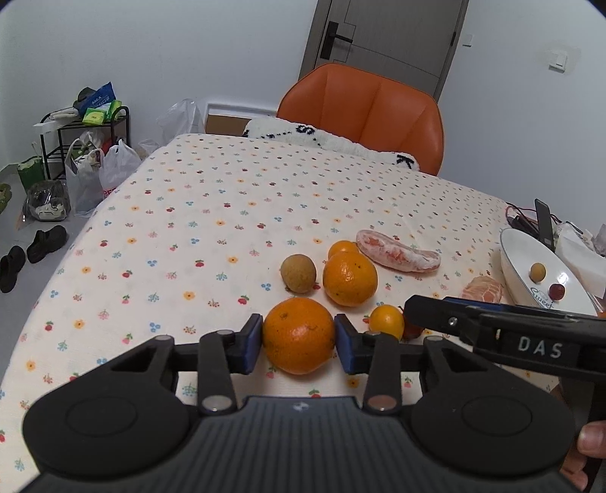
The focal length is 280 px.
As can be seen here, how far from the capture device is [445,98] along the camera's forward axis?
4.597 feet

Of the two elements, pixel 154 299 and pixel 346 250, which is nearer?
pixel 154 299

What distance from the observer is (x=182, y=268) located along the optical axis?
0.647 ft

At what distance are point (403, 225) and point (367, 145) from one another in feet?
1.79

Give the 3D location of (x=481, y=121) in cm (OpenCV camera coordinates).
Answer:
(94.2, -68.6, 112.8)

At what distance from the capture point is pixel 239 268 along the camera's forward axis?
0.692 feet

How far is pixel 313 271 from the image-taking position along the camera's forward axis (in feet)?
0.66

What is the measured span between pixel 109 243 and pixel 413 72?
5.971 feet

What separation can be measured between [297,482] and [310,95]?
2.753 feet

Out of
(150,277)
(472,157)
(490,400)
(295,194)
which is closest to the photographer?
(490,400)

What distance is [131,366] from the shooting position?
2.98 inches

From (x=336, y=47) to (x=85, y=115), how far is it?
4.861ft

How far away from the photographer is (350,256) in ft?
0.65

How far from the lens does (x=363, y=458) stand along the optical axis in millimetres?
42

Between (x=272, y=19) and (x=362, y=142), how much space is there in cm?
105.8

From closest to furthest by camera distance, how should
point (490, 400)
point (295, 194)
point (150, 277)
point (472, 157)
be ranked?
point (490, 400) < point (150, 277) < point (295, 194) < point (472, 157)

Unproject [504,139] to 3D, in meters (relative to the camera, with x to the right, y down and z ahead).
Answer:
(0.961, -0.534, 0.988)

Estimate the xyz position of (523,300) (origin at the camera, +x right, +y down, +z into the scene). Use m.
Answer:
(0.230, 0.048, 0.221)

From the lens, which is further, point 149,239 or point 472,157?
point 472,157

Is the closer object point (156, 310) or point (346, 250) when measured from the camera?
point (156, 310)

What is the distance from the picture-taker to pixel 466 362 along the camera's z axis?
7.6 cm

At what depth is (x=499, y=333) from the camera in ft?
0.33

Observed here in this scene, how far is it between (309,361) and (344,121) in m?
0.78
